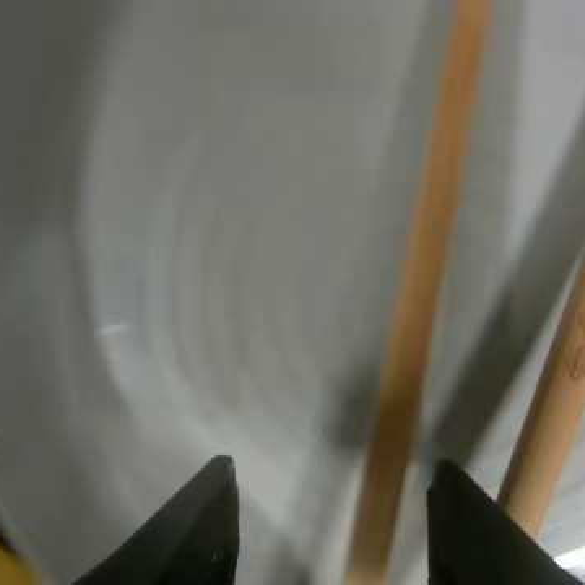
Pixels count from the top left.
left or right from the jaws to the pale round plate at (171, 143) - Left
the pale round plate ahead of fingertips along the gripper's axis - 3.7 centimeters
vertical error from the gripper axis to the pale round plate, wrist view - Up 5.4 centimeters
